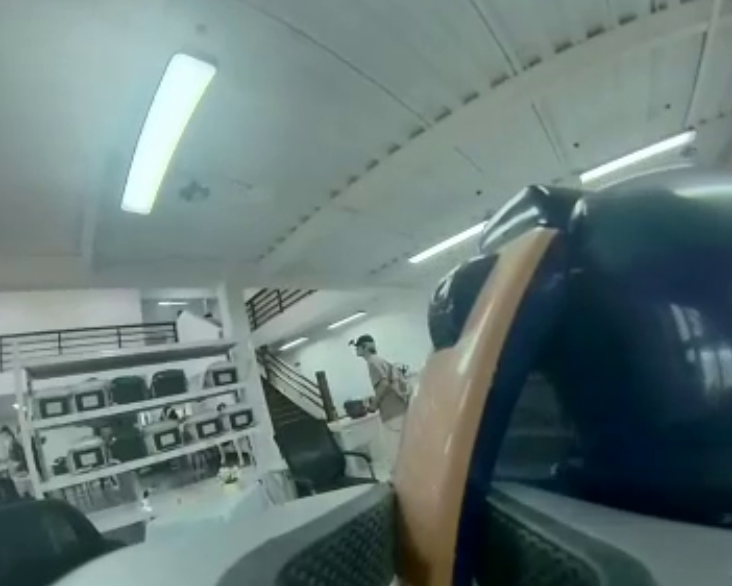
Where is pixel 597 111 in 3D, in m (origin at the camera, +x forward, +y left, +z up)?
(2.147, -1.936, 1.695)

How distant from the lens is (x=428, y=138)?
2.320 meters

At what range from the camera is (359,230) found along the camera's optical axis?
147.82 inches

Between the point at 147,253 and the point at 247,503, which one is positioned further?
the point at 147,253

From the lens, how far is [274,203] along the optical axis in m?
2.859

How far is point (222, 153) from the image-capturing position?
2.108m

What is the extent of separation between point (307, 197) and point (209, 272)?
1.478 meters

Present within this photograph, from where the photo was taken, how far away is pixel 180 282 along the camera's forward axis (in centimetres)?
322.4

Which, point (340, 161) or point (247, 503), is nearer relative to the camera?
point (247, 503)

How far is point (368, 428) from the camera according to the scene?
3237 millimetres

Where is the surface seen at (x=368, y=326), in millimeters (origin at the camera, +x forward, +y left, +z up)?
(5850, -29, -615)

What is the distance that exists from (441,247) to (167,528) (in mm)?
3642

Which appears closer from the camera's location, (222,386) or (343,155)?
(343,155)

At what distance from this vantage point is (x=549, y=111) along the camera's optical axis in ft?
7.132

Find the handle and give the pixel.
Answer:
[434, 438]

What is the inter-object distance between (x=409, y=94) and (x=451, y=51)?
404 mm

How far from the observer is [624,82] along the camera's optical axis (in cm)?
178.0

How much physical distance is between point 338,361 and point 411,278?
7.242ft
